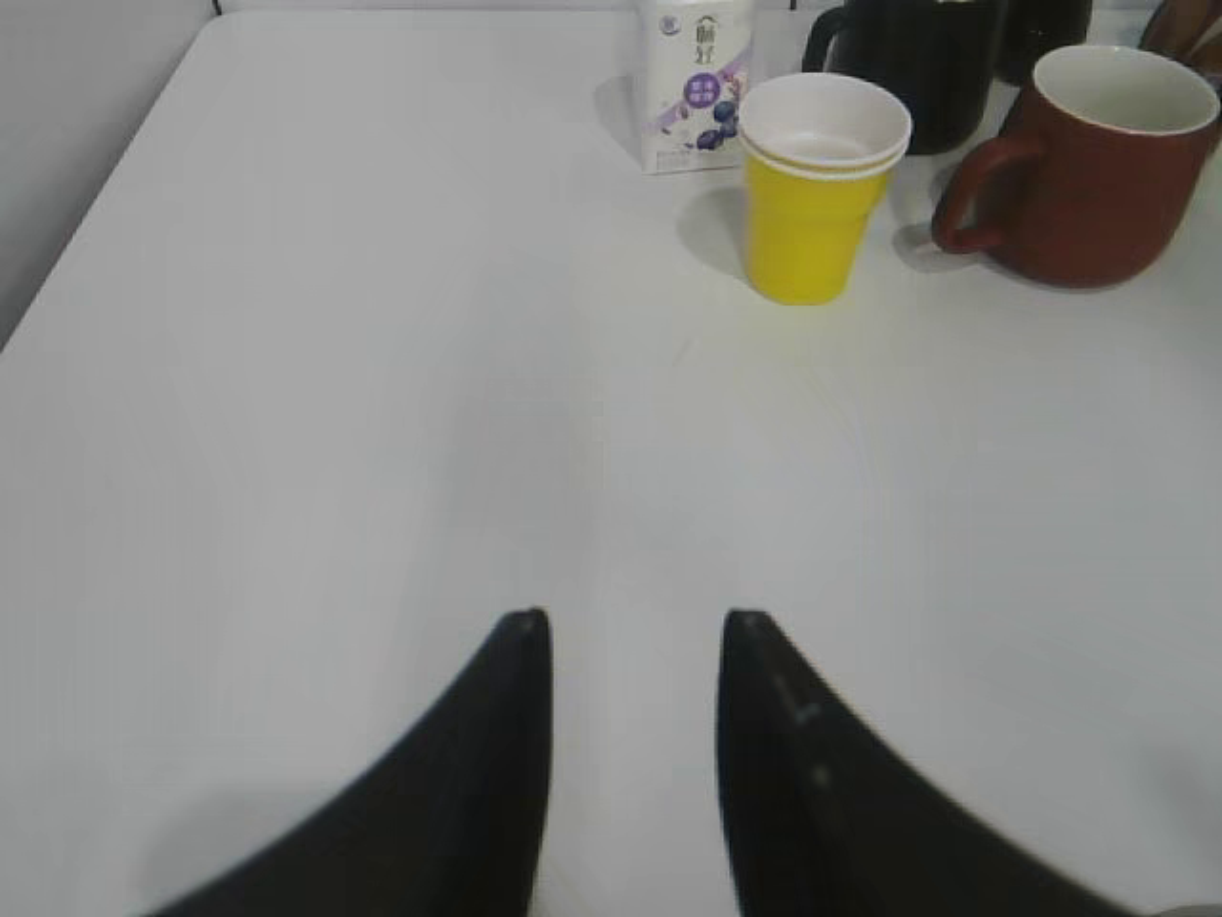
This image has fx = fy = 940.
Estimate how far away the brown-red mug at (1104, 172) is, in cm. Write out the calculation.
Physical size ~ 8.6 cm
Edge pixels: (1011, 115), (1180, 219)
Apparent size = sqrt((1180 - 1011)**2 + (219 - 115)**2) = 198 px
Depth = focal length * physical size / apparent size = 940 * 8.6 / 198 = 40.8 cm
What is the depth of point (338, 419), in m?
0.39
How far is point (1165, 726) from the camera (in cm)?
30.1
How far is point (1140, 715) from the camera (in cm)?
30.3
